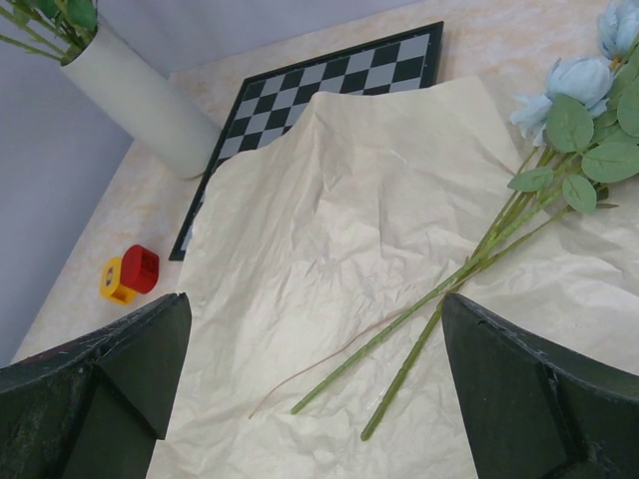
Give the along-axis distance from the fingertip plane to the chessboard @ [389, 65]. Round it. Spell it out.

Forty-two centimetres.

